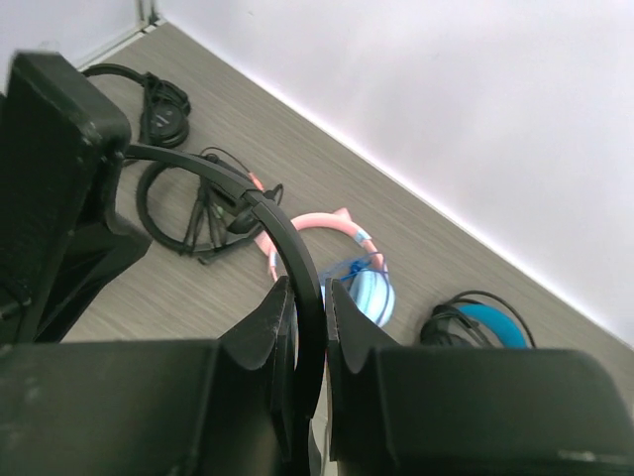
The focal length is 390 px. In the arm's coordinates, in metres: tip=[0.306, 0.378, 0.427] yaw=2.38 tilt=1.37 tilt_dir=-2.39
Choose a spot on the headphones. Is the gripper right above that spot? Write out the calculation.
Headphones: at (370, 290)
Spot straight below the gripper: (227, 394)
Offset right in the picture ≈ 0.175 m
Offset up in the picture ≈ 0.135 m
Picture right, in the arm's axes = (cos(yaw), sin(yaw)) = (cos(2.38), sin(2.38)) = (-0.724, 0.690)
Picture up, in the arm's axes = (-sin(yaw), cos(yaw)) = (-0.690, -0.724)
Move = offset right × picture right + offset up × picture up = 0.175 × (-0.724, 0.690) + 0.135 × (-0.690, -0.724) = (-0.220, 0.023) m
New position = tip + move = (0.306, 0.378) + (-0.220, 0.023) = (0.086, 0.401) m
Distance to move = √((-0.220)² + 0.023²) = 0.221 m
Lined up (within 0.02 m)? 0.221 ≥ 0.02, so no
